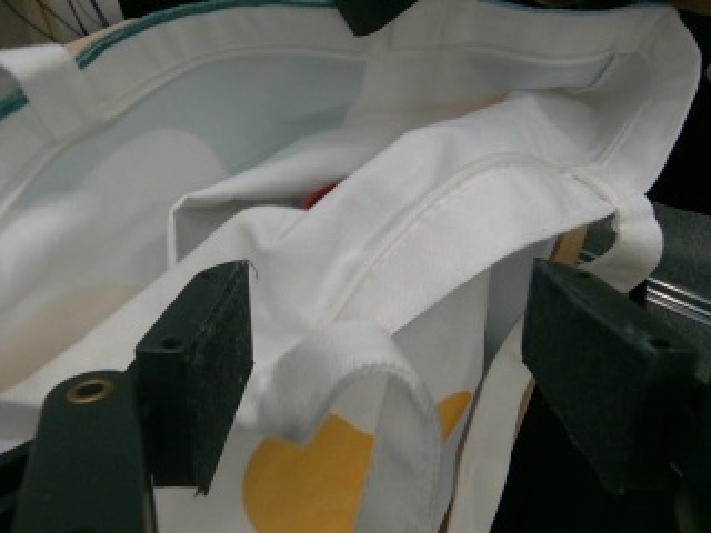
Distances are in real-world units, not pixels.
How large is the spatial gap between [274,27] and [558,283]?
19.4cm

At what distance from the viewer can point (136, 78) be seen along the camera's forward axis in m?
0.214

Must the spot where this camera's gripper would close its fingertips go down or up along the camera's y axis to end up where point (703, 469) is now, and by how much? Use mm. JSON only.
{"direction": "down", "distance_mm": 19}

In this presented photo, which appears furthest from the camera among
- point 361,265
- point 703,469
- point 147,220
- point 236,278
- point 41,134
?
point 147,220

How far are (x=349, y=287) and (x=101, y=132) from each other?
0.141 meters

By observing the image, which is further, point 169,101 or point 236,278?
point 169,101

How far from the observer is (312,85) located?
0.824ft

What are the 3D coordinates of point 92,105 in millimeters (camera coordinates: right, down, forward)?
(-115, -70, 205)

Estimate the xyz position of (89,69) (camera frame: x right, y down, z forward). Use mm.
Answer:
(-113, -83, 199)

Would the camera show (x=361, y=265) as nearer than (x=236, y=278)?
No

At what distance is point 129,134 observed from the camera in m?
0.224

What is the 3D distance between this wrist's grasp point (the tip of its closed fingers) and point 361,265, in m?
0.054

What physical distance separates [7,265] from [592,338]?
0.707 ft

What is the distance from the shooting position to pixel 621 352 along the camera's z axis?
0.242 ft

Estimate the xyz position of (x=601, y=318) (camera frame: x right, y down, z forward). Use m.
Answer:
(0.039, 0.008, 0.079)

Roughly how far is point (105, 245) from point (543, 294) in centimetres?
20.7

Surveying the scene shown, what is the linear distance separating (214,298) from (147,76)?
173 mm

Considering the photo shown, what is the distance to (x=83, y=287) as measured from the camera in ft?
0.732

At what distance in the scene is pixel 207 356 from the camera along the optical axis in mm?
76

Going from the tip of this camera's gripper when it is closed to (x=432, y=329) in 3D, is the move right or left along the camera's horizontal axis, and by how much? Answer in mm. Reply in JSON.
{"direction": "right", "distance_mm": 30}

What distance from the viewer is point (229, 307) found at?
3.47 inches

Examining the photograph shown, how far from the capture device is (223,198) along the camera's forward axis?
0.244 m

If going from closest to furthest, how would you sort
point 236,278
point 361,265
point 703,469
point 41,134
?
point 703,469
point 236,278
point 361,265
point 41,134

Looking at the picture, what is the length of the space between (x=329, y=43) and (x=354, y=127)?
0.155 ft

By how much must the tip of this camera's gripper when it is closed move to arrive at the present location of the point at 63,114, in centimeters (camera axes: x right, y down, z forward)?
(-12.9, -7.2, 8.5)

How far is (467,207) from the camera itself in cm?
17.4

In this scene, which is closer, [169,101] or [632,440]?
[632,440]
